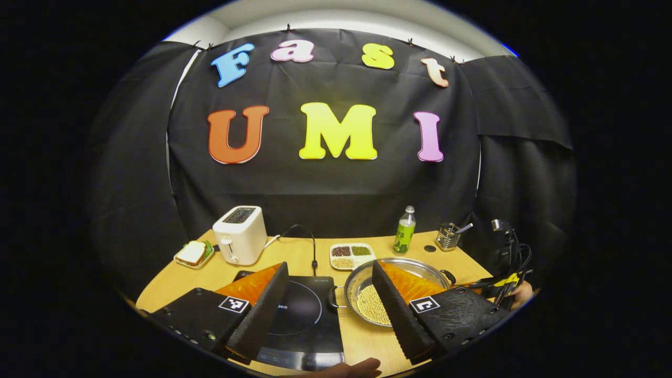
the cooktop at 304,310 depth (from camera): 26 cm.
the white toaster at 240,235 z distance from camera: 41 cm.
the pot at 357,285 range from camera: 34 cm.
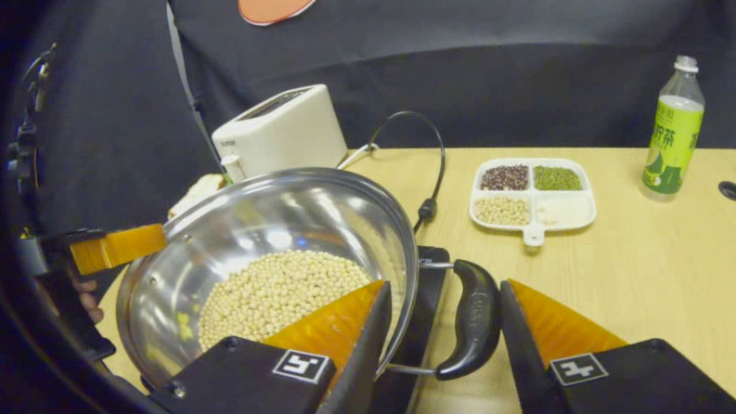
the spot at 521,211 depth (from camera): 32 cm.
the spot at 563,316 z distance from camera: 9 cm.
the bottle at 672,131 range from camera: 19 cm.
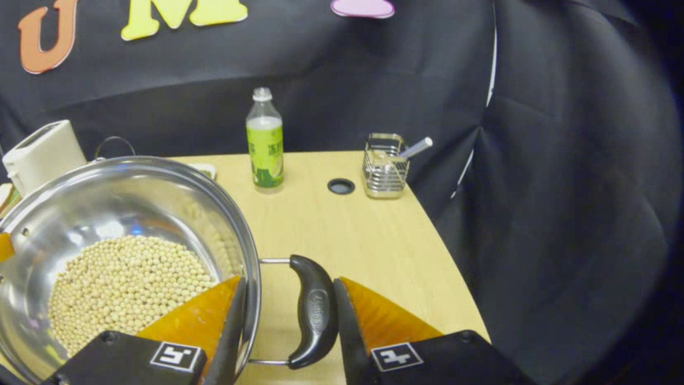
the green bottle at 264,143 depth (from camera): 42 cm.
the spot at 328,26 z distance from camera: 56 cm.
the spot at 361,161 range from camera: 63 cm.
